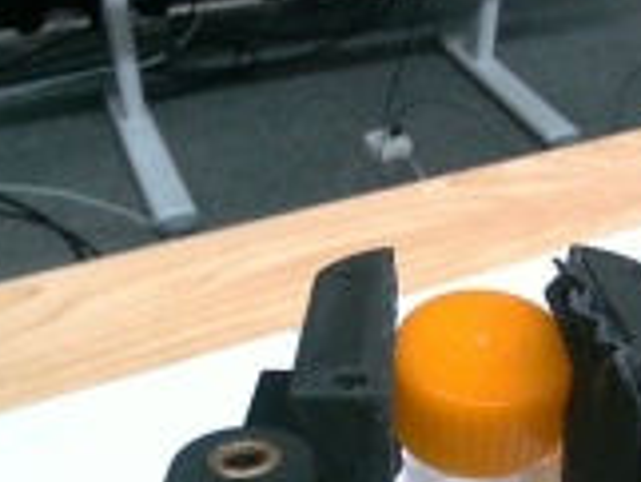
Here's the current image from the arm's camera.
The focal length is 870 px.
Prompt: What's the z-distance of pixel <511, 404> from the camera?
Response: 8.7cm.

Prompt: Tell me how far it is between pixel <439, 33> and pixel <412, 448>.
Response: 203.9cm.

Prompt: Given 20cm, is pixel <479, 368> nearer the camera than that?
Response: Yes.

